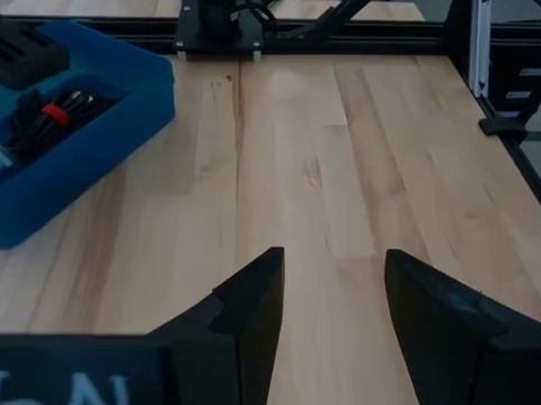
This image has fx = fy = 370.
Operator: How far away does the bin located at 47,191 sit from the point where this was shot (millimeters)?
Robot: 358 mm.
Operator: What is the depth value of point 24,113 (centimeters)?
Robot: Close to 42.8 cm.
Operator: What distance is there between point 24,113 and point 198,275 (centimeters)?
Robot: 27.8 cm or so.
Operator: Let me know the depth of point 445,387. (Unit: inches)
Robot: It's about 2.7 in away.
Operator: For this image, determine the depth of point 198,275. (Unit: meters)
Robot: Close to 0.336 m.
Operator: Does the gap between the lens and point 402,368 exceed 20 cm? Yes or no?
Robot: yes
